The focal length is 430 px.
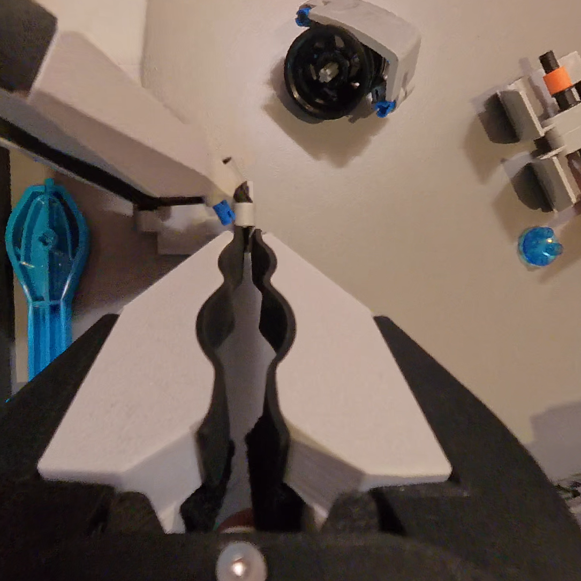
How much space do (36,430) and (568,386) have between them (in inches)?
7.96

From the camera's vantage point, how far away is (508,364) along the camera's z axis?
0.19m

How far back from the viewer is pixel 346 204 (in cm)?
17.2

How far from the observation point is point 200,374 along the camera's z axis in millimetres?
79

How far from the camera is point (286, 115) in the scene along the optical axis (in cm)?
16.6

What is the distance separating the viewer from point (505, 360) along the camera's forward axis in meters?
0.19

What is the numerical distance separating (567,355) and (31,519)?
8.02 inches

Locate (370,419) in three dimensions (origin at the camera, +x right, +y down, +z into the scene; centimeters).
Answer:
(1.3, 2.1, 7.4)

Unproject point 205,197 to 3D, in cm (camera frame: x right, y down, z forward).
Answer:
(-2.6, -2.7, 12.2)

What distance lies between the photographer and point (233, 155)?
0.530ft

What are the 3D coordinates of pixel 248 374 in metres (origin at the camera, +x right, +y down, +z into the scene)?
(-0.017, 0.031, 0.164)

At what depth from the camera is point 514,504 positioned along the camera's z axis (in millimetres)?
65

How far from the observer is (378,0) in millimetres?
174

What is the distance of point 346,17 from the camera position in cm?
13.6
